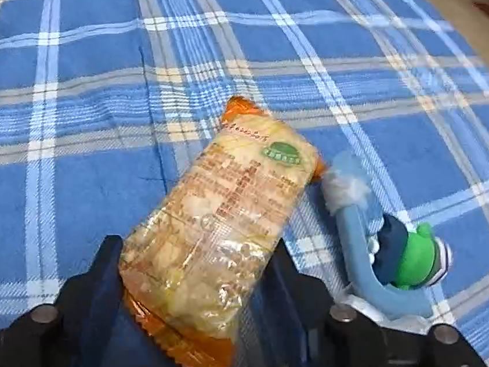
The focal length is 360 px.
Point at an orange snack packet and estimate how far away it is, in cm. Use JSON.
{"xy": [191, 263], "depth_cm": 10.0}
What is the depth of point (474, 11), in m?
1.651
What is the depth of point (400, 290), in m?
0.106
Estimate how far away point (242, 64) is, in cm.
18.9
